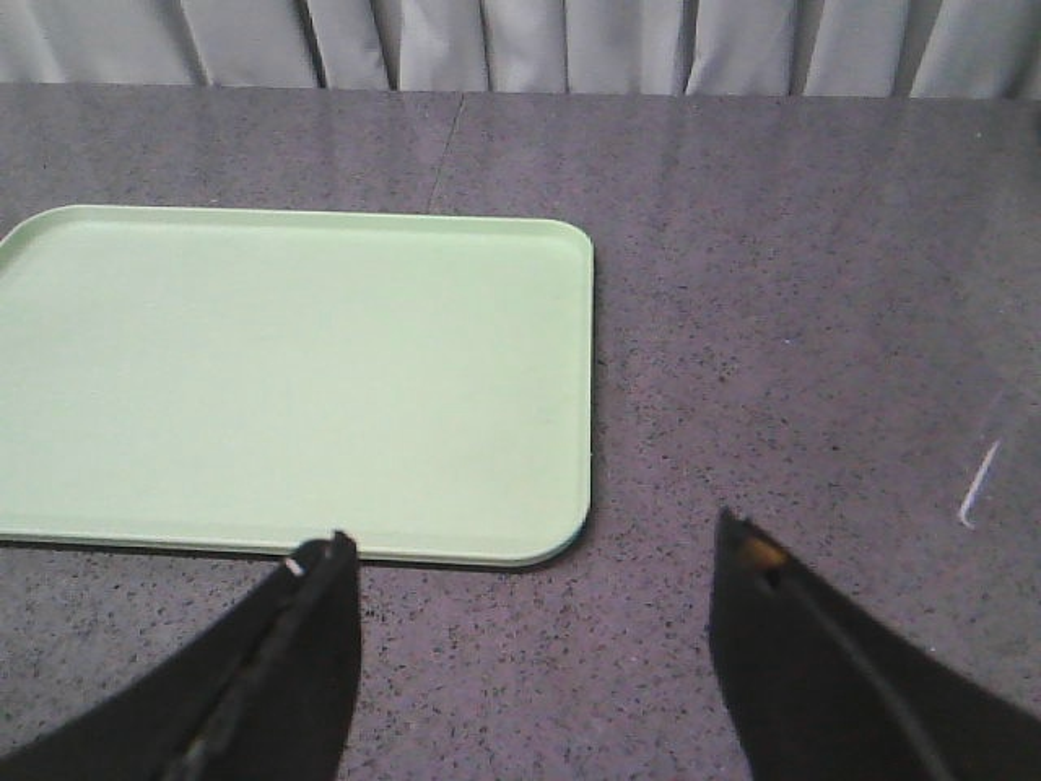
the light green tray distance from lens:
16.5 inches.
